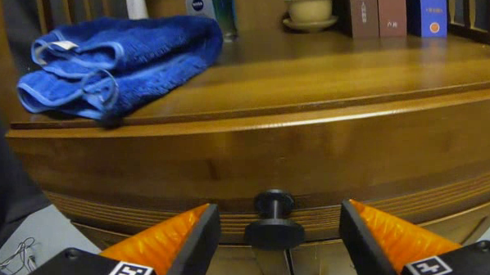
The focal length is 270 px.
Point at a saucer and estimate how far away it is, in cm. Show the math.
Pixel: (310, 25)
Edges: (284, 24), (333, 23)
Apparent span = √((333 - 284)² + (24 - 23)²) = 49 px
True span ≈ 7.4 cm
Depth = focal length × true span / apparent span = 270 × 7.4 / 49 = 40.8 cm
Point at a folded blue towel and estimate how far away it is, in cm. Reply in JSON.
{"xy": [120, 65], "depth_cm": 17.6}
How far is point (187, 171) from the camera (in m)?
0.16
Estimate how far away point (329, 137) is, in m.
0.14
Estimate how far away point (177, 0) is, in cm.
45.1
